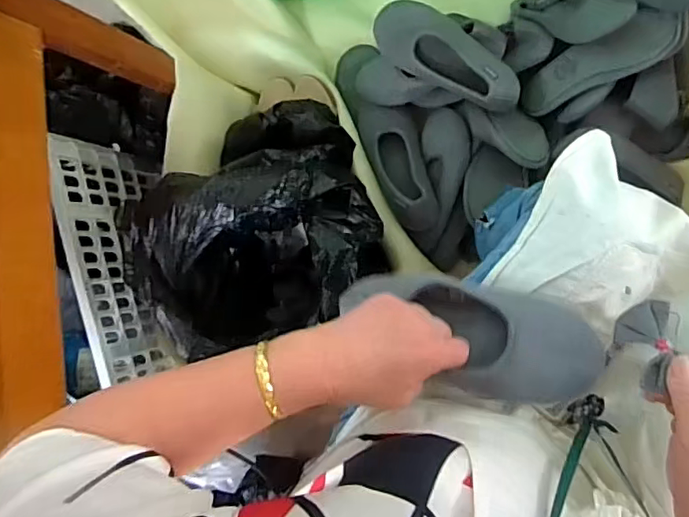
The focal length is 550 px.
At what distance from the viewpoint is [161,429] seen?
413 millimetres

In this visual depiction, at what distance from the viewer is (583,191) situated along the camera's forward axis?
1.659 feet

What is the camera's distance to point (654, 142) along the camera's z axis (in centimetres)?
80.8

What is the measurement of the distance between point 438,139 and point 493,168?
0.342ft

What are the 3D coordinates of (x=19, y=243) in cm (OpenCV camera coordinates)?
(-31.3, -1.5, 61.1)

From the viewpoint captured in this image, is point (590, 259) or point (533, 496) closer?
point (533, 496)

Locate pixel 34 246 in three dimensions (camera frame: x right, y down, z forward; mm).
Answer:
(-310, -13, 631)

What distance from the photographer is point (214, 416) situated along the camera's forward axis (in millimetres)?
424

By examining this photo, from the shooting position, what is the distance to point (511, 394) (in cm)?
46.8

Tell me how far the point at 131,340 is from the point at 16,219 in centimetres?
41.0

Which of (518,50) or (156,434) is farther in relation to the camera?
(518,50)

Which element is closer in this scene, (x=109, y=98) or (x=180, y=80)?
(x=180, y=80)

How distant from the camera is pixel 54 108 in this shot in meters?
1.03

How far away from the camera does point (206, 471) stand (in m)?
0.90

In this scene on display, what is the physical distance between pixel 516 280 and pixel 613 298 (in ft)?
0.33

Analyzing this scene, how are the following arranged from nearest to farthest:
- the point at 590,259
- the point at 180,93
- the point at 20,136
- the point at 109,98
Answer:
the point at 590,259
the point at 20,136
the point at 180,93
the point at 109,98

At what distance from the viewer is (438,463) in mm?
339

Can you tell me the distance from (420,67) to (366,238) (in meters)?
0.28

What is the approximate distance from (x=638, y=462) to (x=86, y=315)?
776 millimetres

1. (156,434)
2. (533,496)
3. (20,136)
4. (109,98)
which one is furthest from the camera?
(109,98)

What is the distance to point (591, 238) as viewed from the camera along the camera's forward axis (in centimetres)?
49.4

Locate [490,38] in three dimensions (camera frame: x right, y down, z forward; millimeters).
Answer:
(226, -339, 817)

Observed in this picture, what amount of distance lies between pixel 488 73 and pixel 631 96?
223 mm
